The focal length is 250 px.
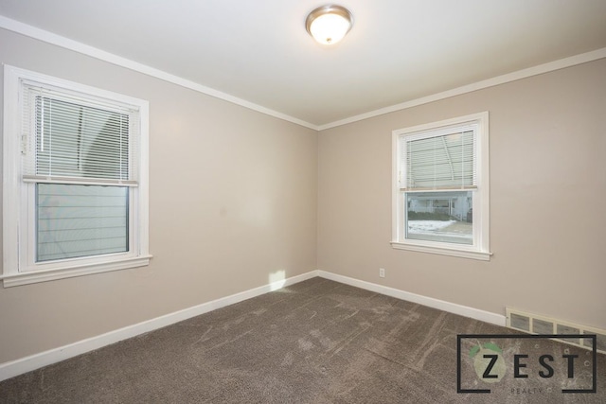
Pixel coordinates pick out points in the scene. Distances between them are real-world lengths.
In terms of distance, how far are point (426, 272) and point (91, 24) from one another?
4.11 metres

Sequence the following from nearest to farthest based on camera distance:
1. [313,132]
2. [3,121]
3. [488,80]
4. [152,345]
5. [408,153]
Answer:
[3,121] → [152,345] → [488,80] → [408,153] → [313,132]

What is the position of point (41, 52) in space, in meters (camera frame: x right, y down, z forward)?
(-2.08, -1.19, 2.02)

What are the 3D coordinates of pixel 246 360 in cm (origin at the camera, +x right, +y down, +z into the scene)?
(-47, 132, 211)

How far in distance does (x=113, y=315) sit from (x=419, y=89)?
400 centimetres

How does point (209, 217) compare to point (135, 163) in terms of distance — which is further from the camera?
point (209, 217)

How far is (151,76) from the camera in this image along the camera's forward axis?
8.47 ft

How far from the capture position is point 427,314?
295cm

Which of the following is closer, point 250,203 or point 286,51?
point 286,51

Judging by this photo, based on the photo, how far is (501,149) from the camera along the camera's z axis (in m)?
2.71

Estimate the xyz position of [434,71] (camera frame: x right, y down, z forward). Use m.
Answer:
(1.34, -1.34, 2.61)

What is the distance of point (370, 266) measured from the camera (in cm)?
376

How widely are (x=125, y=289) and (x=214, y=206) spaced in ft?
3.90

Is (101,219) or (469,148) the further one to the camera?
(469,148)

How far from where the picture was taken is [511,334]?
2490 mm

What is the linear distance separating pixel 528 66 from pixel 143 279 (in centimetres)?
436

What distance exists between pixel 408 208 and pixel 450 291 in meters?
1.13

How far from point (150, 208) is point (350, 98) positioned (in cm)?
268

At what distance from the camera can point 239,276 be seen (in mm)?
3342

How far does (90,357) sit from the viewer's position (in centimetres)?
214

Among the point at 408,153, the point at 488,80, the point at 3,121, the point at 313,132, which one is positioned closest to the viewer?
the point at 3,121

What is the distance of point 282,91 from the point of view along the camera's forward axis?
3.08 meters

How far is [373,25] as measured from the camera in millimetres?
1943
